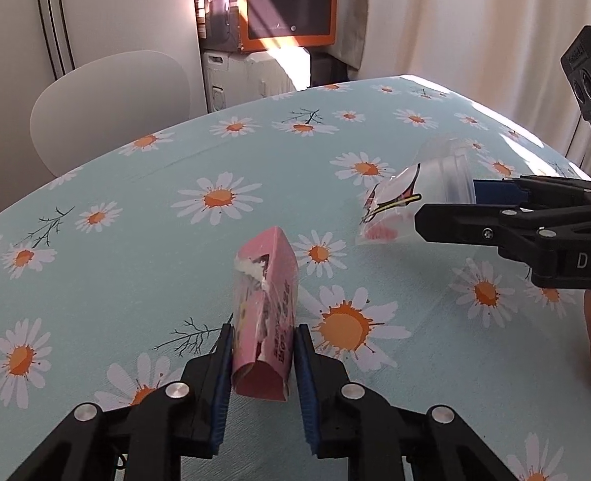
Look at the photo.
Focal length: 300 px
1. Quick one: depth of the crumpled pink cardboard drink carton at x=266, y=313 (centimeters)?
Maybe 10.1 cm.
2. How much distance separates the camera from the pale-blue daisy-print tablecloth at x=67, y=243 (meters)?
Looks like 0.185 m.
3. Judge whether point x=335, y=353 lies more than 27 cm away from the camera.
no
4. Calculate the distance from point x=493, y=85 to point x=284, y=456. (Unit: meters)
I'd say 0.995 m.
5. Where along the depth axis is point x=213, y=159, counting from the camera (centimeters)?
26.7 cm, roughly.
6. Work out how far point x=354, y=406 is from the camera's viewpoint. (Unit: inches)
Approximately 2.8 in.
